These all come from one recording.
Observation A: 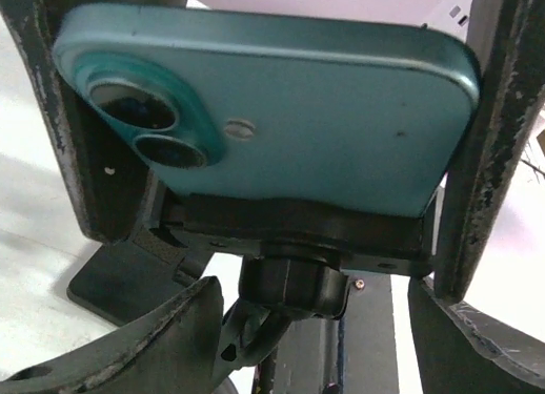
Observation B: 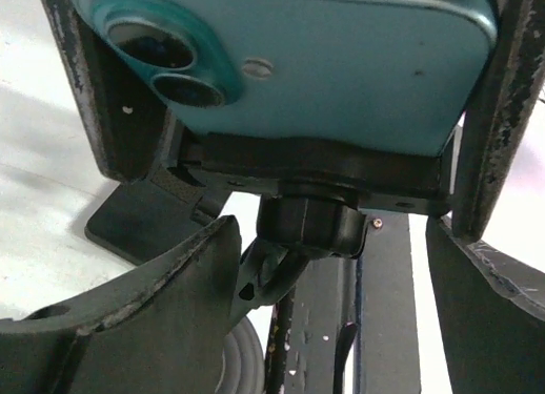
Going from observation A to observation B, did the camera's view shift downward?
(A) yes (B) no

A

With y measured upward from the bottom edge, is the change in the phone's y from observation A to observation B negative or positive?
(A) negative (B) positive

B

